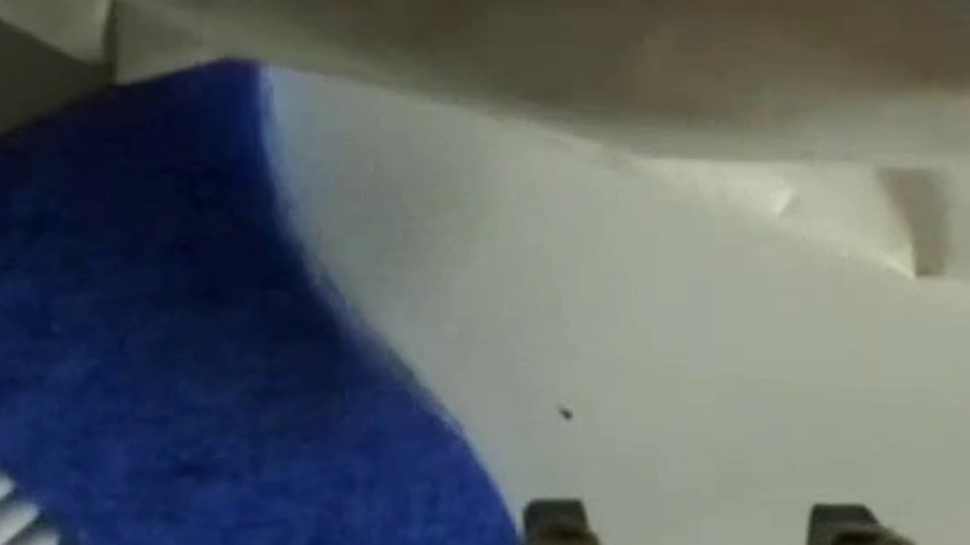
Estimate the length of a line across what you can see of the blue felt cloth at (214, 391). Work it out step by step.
Actual size ≈ 6.0 cm
Edge pixels: (30, 497), (346, 316)
Size in the image = √((346 - 30)² + (497 - 316)²) = 364 px
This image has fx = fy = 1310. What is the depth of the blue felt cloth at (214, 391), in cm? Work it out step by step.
Depth = focal length · actual size / size in the image = 1310 · 6.0 / 364 = 21.6 cm
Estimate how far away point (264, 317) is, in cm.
20.8
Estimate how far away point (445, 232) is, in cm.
20.7
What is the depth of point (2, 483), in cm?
21.3
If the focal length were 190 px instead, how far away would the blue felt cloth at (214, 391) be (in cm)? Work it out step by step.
Depth = focal length · actual size / size in the image = 190 · 6.0 / 364 = 3.1 cm
